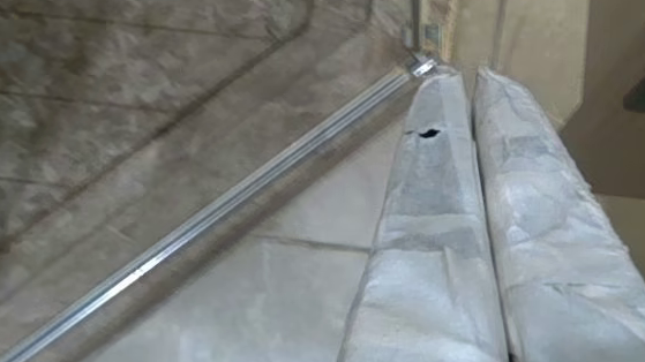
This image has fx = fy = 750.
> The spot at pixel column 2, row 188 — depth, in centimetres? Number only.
62.4
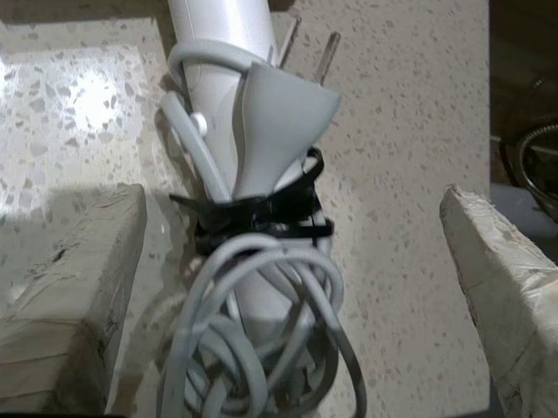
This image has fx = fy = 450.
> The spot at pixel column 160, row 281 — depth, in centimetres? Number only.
16.4
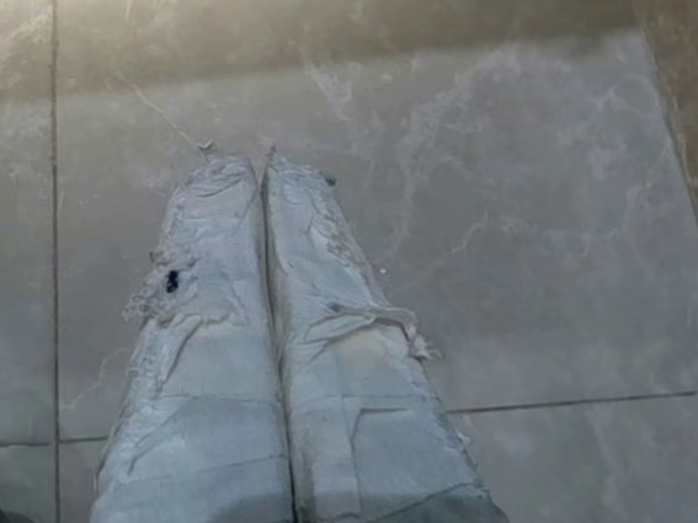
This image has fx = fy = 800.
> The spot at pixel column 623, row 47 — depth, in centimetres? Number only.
78.8
